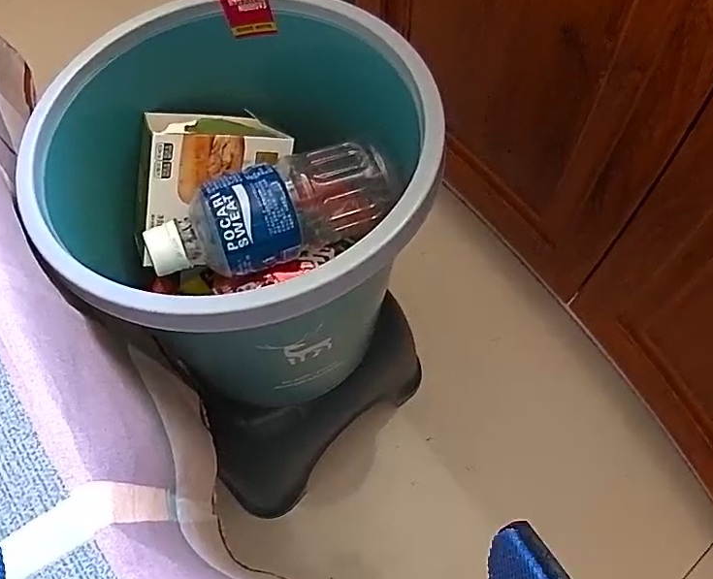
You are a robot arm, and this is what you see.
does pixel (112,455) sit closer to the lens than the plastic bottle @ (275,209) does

Yep

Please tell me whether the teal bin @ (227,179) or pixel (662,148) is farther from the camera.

Pixel (662,148) is the farther one.

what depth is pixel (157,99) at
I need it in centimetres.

The depth is 39 cm.

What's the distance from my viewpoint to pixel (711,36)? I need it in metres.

0.31 m.

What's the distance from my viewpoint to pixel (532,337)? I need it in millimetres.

The depth is 724 mm.

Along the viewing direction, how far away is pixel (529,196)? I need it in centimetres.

Pixel (529,196) sits about 61 cm away.

